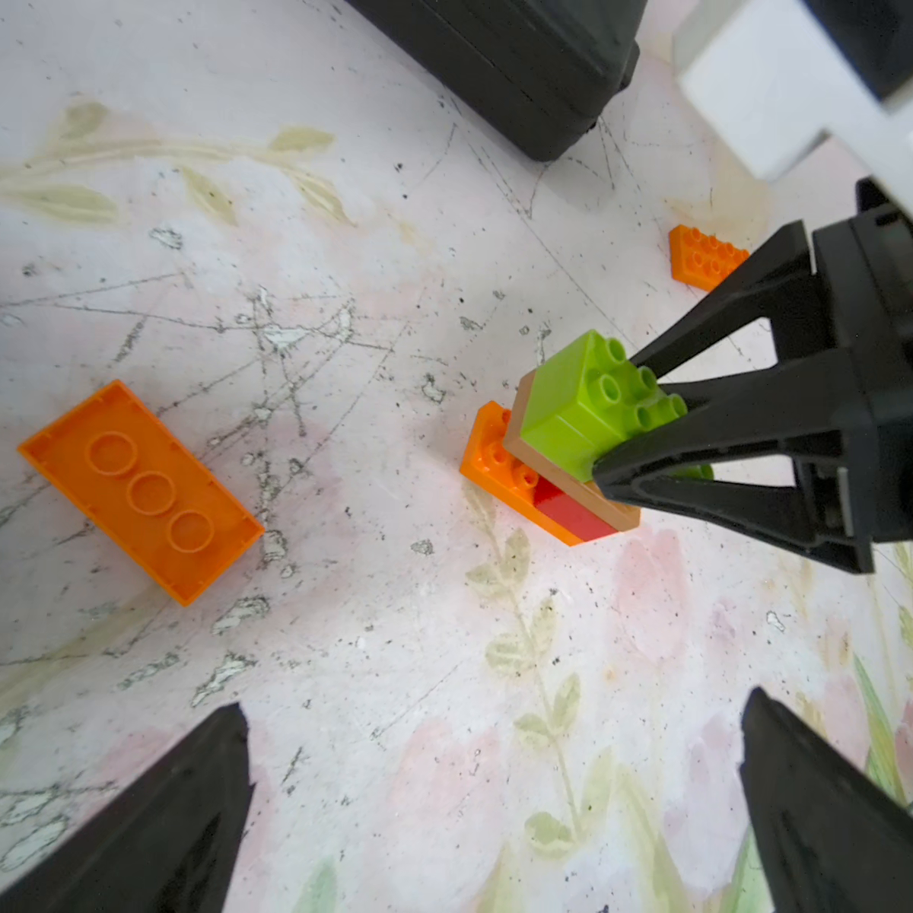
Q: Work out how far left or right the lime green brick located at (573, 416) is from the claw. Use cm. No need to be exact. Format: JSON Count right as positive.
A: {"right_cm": 2}
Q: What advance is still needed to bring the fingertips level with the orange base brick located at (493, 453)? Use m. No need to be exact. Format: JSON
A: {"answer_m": 0.11}
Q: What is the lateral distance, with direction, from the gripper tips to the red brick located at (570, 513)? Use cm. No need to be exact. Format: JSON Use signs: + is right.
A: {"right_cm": 3}
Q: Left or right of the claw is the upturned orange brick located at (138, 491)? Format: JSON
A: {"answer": "left"}
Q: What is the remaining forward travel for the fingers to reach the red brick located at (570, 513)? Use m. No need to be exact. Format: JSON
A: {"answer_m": 0.11}
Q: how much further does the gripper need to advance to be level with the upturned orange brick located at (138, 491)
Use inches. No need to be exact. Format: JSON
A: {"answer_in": 3}
